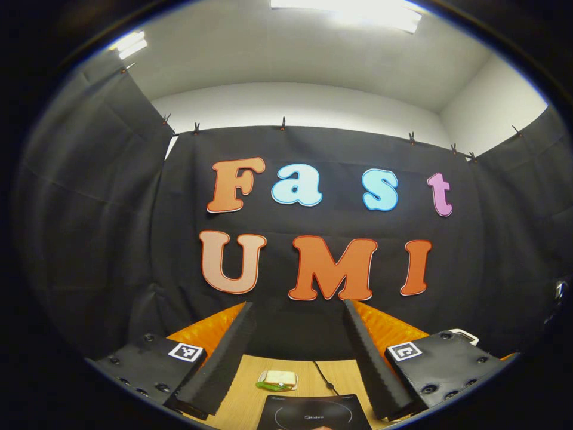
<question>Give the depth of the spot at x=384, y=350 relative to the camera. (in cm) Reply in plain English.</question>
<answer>In camera coordinates, the spot at x=384, y=350 has a depth of 6.2 cm.</answer>
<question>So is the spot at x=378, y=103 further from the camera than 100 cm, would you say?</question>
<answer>yes</answer>
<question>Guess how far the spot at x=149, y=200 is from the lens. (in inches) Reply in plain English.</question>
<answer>From the lens, the spot at x=149, y=200 is about 27.5 in away.</answer>
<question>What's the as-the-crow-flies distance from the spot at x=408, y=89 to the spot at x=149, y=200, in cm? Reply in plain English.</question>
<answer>The Euclidean distance from the spot at x=408, y=89 to the spot at x=149, y=200 measures 274.7 cm.</answer>
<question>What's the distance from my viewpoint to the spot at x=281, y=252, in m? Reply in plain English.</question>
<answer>The camera sees the spot at x=281, y=252 at a depth of 0.664 m.</answer>
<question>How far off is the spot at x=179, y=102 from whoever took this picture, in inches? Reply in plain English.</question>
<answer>Along the camera's viewing axis, the spot at x=179, y=102 is 69.2 in out.</answer>
